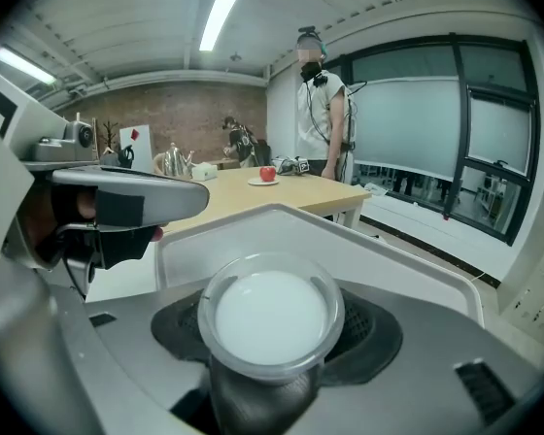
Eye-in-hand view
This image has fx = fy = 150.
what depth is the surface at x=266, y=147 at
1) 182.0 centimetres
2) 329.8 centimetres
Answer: 2) 329.8 centimetres
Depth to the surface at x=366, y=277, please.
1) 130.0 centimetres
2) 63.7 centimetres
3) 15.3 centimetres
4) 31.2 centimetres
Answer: 3) 15.3 centimetres
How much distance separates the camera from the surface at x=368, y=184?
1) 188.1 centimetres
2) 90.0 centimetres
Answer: 1) 188.1 centimetres
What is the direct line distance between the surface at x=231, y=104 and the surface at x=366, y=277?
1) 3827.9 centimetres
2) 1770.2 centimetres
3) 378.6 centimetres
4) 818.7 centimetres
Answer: 3) 378.6 centimetres
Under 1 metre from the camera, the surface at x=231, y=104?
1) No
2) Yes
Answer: 1) No
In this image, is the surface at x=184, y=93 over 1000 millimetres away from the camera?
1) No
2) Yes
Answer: 2) Yes
